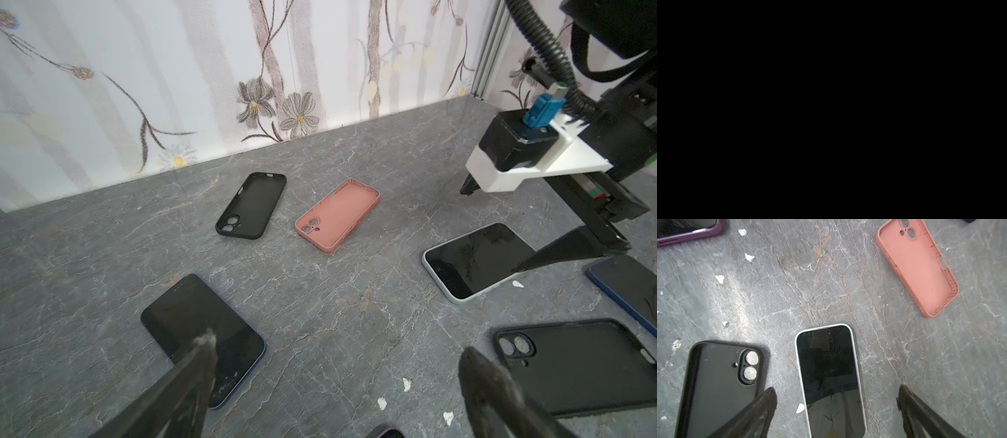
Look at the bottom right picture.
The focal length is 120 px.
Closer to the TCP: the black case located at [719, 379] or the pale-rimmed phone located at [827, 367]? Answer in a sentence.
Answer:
When the black case located at [719, 379] and the pale-rimmed phone located at [827, 367] are compared by distance to the fingertips, the closer is the pale-rimmed phone.
